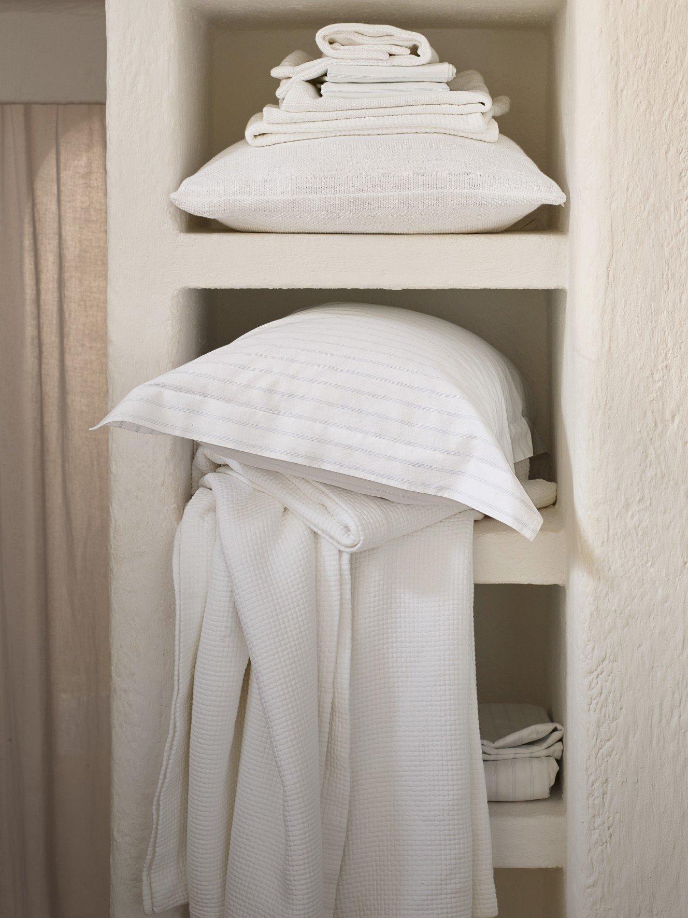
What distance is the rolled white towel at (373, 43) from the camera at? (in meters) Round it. approximately 1.65 meters
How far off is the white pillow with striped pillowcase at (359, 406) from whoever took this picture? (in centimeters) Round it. approximately 153 centimeters
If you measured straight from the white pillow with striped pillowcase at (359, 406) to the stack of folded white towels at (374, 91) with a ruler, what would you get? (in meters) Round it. approximately 0.43 meters
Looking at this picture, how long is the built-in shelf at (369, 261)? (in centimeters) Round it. approximately 52 centimeters
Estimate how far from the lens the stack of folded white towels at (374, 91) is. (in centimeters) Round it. approximately 164 centimeters
